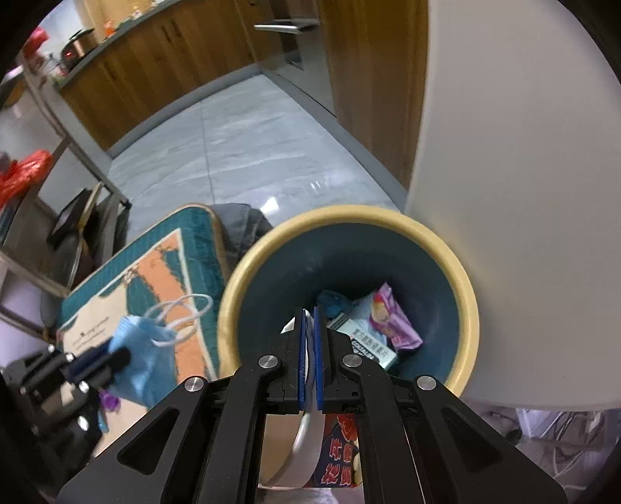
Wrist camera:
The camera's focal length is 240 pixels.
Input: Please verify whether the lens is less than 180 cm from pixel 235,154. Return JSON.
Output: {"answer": true}
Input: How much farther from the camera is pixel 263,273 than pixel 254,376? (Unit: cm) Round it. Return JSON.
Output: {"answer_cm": 21}
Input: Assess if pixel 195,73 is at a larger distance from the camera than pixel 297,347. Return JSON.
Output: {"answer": true}
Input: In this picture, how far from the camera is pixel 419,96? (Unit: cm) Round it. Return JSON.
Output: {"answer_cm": 27}
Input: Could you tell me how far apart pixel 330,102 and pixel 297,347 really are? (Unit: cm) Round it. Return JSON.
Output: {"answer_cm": 70}
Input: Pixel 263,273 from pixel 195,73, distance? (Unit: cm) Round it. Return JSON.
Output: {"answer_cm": 154}
